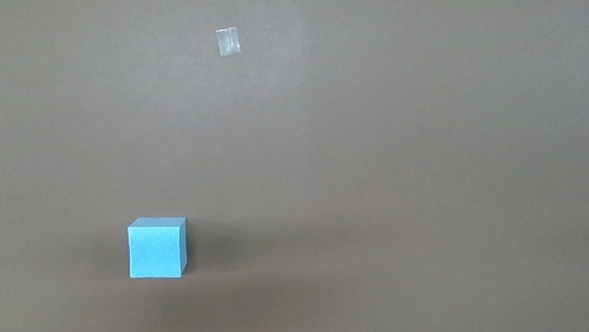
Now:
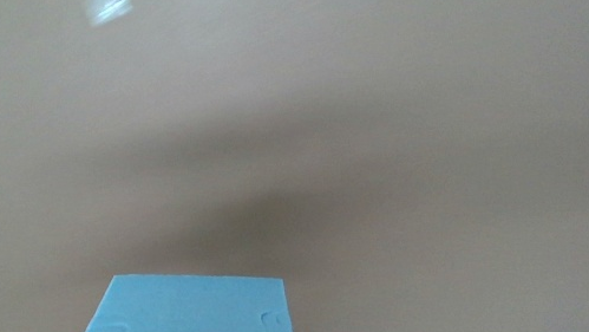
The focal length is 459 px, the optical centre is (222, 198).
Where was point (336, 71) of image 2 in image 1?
[349, 98]
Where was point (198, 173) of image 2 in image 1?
[257, 146]
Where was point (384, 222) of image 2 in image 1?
[365, 197]
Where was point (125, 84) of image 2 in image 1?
[225, 84]
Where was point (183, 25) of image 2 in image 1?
[265, 57]
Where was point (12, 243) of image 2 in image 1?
[128, 172]
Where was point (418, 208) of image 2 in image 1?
[387, 191]
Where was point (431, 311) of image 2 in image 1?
[389, 264]
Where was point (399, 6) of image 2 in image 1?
[388, 68]
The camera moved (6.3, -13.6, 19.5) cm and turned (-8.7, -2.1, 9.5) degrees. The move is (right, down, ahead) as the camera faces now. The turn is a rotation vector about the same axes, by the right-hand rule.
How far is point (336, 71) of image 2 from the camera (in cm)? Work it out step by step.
Same point in image 1: (349, 98)
Lens distortion: small
Without the rotation = (349, 98) rotated by (8.7, 2.1, -9.5) degrees = (349, -2)
Shift in y = -2 - 71 = -73 px
Pixels from centre = -2 - 198 = -200 px
Depth = (focal length * move down - pixels from centre * move ahead) / shift = (459 * (-13.6) - (-200) * 19.5) / (-73) = (-6242.4 - (-3900)) / (-73) = -2342.4 / (-73) = 32.1 cm
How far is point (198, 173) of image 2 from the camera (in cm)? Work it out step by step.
Same point in image 1: (257, 146)
Lens distortion: small
Without the rotation = (257, 146) rotated by (8.7, 2.1, -9.5) degrees = (260, 67)
Shift in y = 67 - 173 = -106 px
Pixels from centre = 67 - 198 = -131 px
Depth = (focal length * move down - pixels from centre * move ahead) / shift = (459 * (-13.6) - (-131) * 19.5) / (-106) = (-6242.4 - (-2554.5)) / (-106) = -3687.9 / (-106) = 34.8 cm
